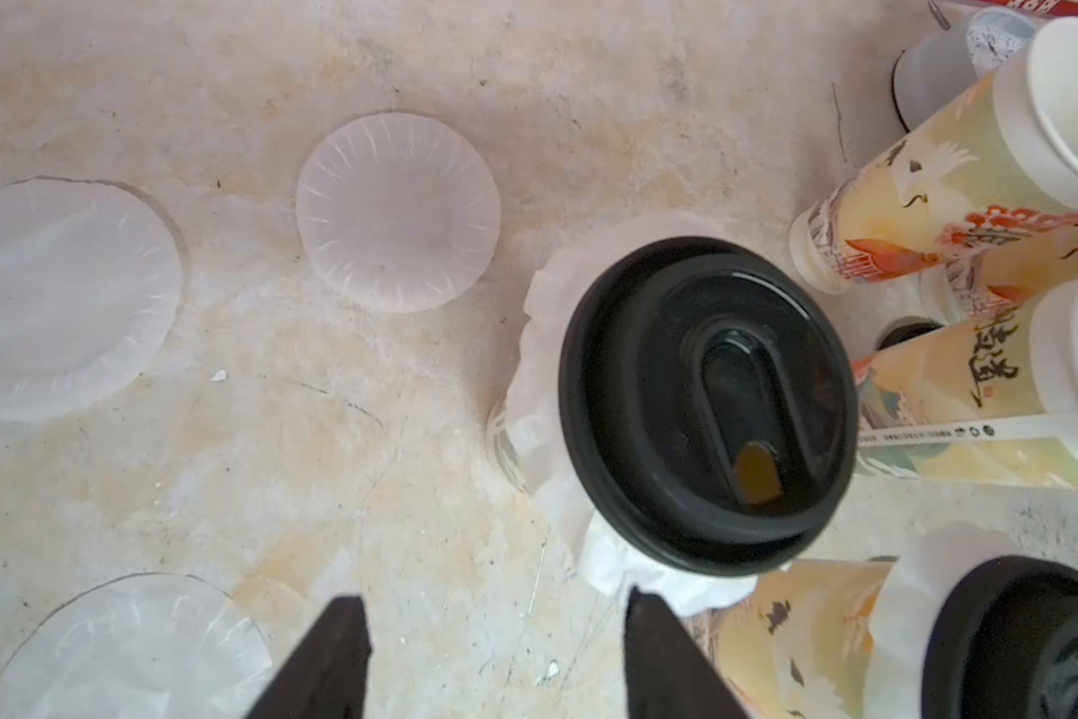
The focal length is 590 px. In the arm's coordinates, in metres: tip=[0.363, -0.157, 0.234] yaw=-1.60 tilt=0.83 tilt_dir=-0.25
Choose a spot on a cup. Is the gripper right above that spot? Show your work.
Cup: at (1060, 143)
Spot straight below the gripper: (392, 551)
Offset right in the image ≈ 0.254 m
Offset up in the image ≈ 0.150 m
Image right, in the arm's axes = (cos(yaw), sin(yaw)) = (cos(-1.60), sin(-1.60)) = (-0.029, -1.000)
Image up, in the arm's axes = (-sin(yaw), cos(yaw)) = (1.000, -0.029)
Move = offset right × image right + offset up × image up = 0.254 × (-0.029, -1.000) + 0.150 × (1.000, -0.029) = (0.143, -0.258) m
New position = tip + move = (0.363, -0.157) + (0.143, -0.258) = (0.506, -0.415) m
Distance to move = √(0.143² + (-0.258)²) = 0.295 m
Lined up (within 0.02 m)? 0.295 ≥ 0.02, so no
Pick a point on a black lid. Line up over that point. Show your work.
Black lid: at (706, 382)
Spot straight below the gripper: (392, 551)
Offset right in the image ≈ 0.067 m
Offset up in the image ≈ 0.047 m
Image right, in the arm's axes = (cos(yaw), sin(yaw)) = (cos(-1.60), sin(-1.60)) = (-0.029, -1.000)
Image up, in the arm's axes = (-sin(yaw), cos(yaw)) = (1.000, -0.029)
Move = offset right × image right + offset up × image up = 0.067 × (-0.029, -1.000) + 0.047 × (1.000, -0.029) = (0.045, -0.068) m
New position = tip + move = (0.363, -0.157) + (0.045, -0.068) = (0.408, -0.225) m
Distance to move = √(0.045² + (-0.068)²) = 0.082 m
Lined up before the move (within 0.02 m)? 0.082 ≥ 0.02, so no
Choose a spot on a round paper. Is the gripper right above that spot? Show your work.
Round paper: at (45, 291)
Spot straight below the gripper: (392, 551)
Offset right in the image ≈ -0.177 m
Offset up in the image ≈ 0.117 m
Image right, in the arm's axes = (cos(yaw), sin(yaw)) = (cos(-1.60), sin(-1.60)) = (-0.029, -1.000)
Image up, in the arm's axes = (-sin(yaw), cos(yaw)) = (1.000, -0.029)
Move = offset right × image right + offset up × image up = -0.177 × (-0.029, -1.000) + 0.117 × (1.000, -0.029) = (0.122, 0.174) m
New position = tip + move = (0.363, -0.157) + (0.122, 0.174) = (0.485, 0.017) m
Distance to move = √(0.122² + 0.174²) = 0.213 m
Lined up (within 0.02 m)? 0.213 ≥ 0.02, so no
